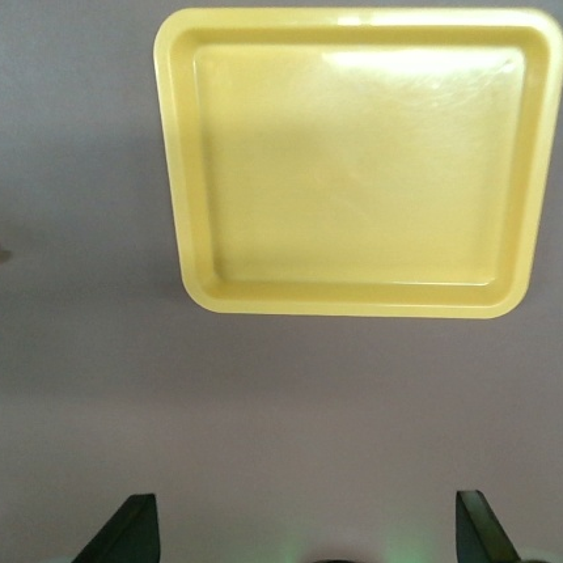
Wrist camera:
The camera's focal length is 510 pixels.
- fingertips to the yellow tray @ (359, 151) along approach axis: 31.9 centimeters
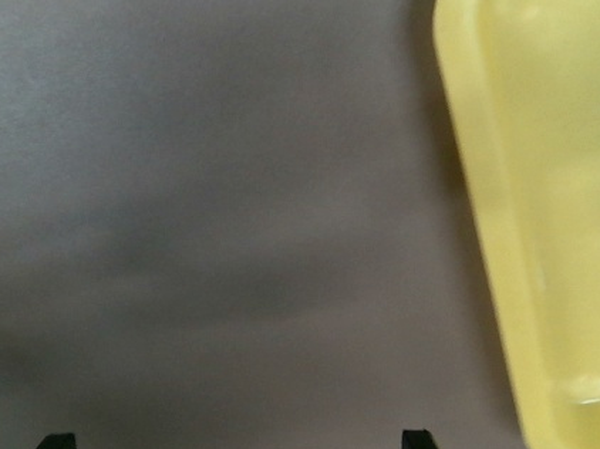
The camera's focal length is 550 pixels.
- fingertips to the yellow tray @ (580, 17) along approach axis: 5.7 centimeters
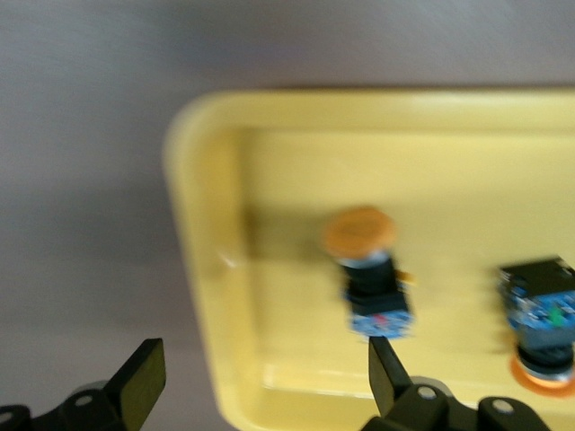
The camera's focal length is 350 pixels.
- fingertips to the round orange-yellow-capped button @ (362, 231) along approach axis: 3.0 centimeters
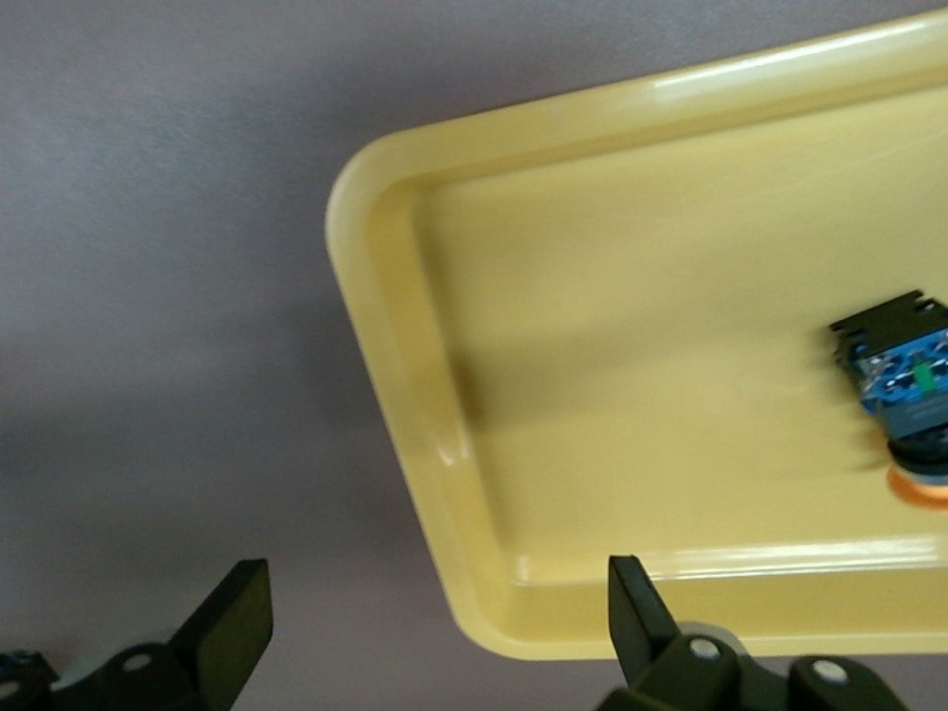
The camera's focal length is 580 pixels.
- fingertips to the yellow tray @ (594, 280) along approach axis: 7.3 centimeters
